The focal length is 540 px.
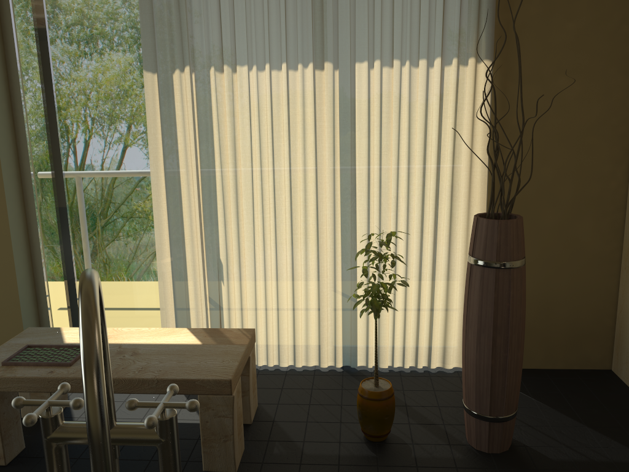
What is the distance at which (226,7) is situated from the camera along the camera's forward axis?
2.68m

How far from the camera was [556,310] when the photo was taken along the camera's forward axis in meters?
2.90

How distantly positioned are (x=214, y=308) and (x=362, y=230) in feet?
3.03

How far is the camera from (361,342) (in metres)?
2.98

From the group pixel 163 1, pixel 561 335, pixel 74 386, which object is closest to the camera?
pixel 74 386

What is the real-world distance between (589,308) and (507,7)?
1602 millimetres

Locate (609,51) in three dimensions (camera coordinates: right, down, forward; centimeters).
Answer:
(142, -85, 262)

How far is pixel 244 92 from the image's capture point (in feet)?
9.05

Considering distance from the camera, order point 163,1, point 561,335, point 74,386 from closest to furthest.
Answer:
point 74,386 → point 163,1 → point 561,335

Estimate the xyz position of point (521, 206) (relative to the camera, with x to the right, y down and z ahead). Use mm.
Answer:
(1066, -107, 2800)

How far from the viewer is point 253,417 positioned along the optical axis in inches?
100

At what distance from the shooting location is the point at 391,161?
2756mm

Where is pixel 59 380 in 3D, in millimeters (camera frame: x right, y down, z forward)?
(-993, 597, 2125)

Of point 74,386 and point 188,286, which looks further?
point 188,286

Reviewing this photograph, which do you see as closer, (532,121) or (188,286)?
(532,121)

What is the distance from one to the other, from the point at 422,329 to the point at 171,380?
1399mm

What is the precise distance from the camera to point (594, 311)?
288cm

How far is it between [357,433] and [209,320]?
106 centimetres

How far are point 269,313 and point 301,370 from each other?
1.22 ft

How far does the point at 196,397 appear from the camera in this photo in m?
2.75

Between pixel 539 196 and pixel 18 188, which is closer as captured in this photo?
pixel 539 196

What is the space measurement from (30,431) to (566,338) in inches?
106

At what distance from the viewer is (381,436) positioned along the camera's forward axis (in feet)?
7.59
